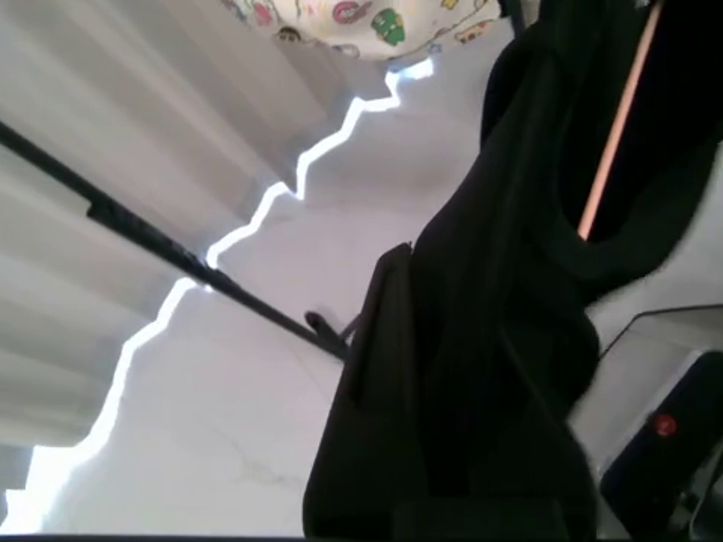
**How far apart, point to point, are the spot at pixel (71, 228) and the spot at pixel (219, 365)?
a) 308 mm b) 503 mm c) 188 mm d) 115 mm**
b

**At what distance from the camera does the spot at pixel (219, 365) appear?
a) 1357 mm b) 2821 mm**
a

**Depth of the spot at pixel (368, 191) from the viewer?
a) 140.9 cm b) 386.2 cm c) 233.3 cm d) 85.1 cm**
a

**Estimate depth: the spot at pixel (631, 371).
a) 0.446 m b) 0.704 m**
b

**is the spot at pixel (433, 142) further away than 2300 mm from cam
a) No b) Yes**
a

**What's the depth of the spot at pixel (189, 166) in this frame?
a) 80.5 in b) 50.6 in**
b

